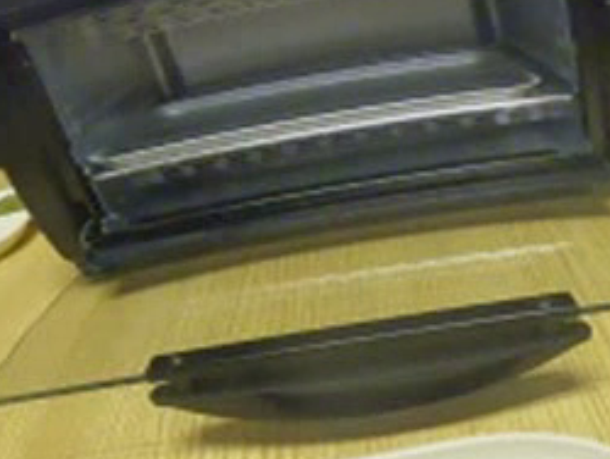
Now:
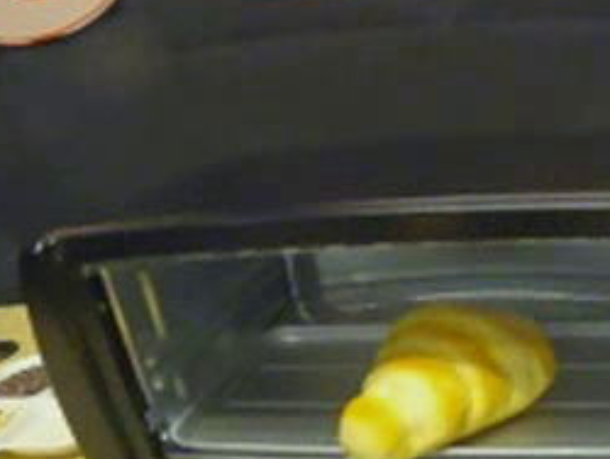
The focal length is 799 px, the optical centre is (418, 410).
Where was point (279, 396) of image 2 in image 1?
[173, 136]
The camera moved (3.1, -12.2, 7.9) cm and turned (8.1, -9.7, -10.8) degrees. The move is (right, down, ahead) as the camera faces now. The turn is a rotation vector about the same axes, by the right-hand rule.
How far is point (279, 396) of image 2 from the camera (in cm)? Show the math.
In image 1: (173, 136)
Lens distortion: too large to triangulate
Estimated depth ≈ 39.7 cm
